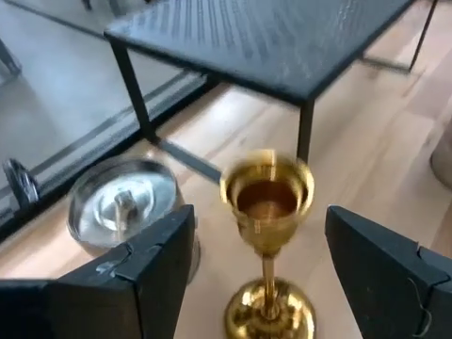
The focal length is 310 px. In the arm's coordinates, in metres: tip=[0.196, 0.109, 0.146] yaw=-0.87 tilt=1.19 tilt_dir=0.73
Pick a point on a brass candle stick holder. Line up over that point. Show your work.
Brass candle stick holder: pixel (266, 200)
Going straight down, the gripper lands at: (262, 225)
Offset right in the image ≈ 0.002 m
Offset up in the image ≈ 0.004 m
Image right, in the arm's axes = (cos(yaw), sin(yaw)) = (cos(-0.87), sin(-0.87)) = (0.645, -0.764)
Image up, in the arm's axes = (-sin(yaw), cos(yaw)) = (0.764, 0.645)
Move = offset right · image right + offset up · image up = 0.002 · (0.645, -0.764) + 0.004 · (0.764, 0.645) = (0.004, 0.001) m
New position = tip + move = (0.196, 0.109) + (0.004, 0.001) = (0.200, 0.110) m
Distance to move = √(0.004² + 0.001²) = 0.004 m
Lined up to begin with (within 0.02 m)? 0.004 < 0.02, so yes
